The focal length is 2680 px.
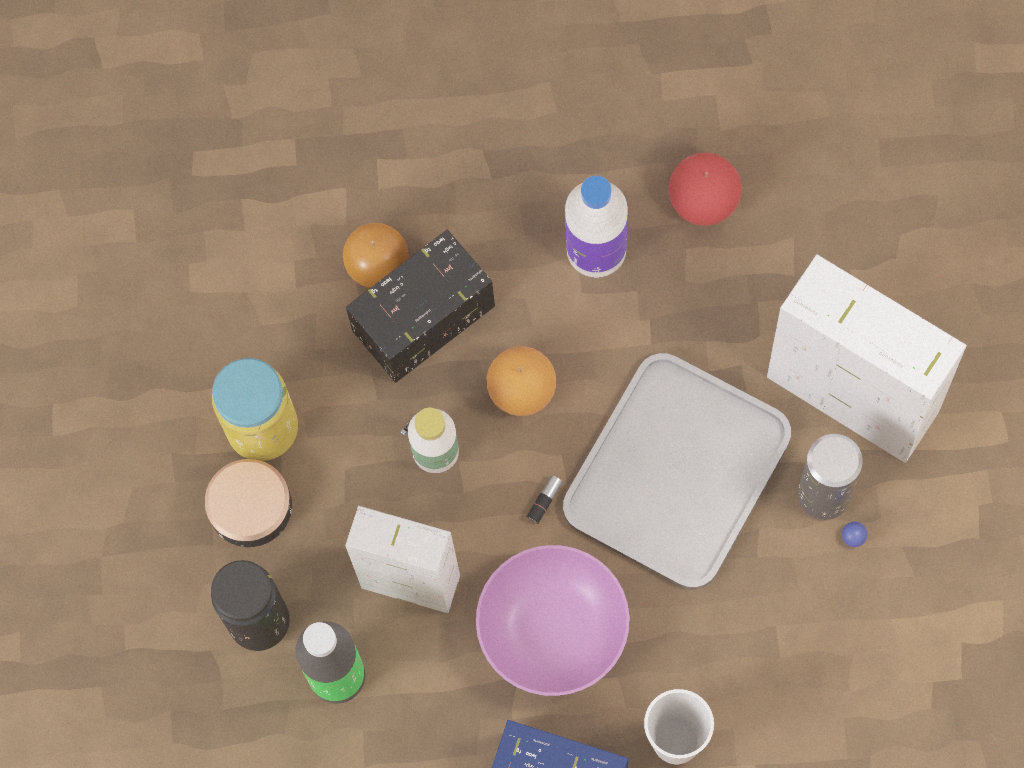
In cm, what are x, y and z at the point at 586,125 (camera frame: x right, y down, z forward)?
(7.9, -27.3, 282.2)

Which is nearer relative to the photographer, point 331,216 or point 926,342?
point 926,342

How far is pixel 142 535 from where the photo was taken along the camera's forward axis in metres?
2.70

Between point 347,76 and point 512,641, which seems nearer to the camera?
point 512,641

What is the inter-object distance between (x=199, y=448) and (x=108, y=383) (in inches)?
4.70

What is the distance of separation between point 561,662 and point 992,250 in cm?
62.1

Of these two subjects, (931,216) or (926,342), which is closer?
(926,342)

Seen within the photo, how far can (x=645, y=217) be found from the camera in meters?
2.79

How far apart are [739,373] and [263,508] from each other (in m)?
0.50

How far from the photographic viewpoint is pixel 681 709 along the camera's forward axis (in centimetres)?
259.2

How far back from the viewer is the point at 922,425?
2598 mm

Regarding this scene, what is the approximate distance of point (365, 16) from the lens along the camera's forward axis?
2868 mm

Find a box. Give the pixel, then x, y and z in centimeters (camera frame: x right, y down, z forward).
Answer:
(421, 305), at (-9.1, -7.9, 268.4)

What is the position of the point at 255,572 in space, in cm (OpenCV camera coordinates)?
(-24.3, 17.9, 254.0)

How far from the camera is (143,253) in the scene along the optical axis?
9.171 ft

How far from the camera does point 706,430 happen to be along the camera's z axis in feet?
8.91

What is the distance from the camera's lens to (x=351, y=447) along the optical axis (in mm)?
2725

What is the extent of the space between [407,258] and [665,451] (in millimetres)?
331
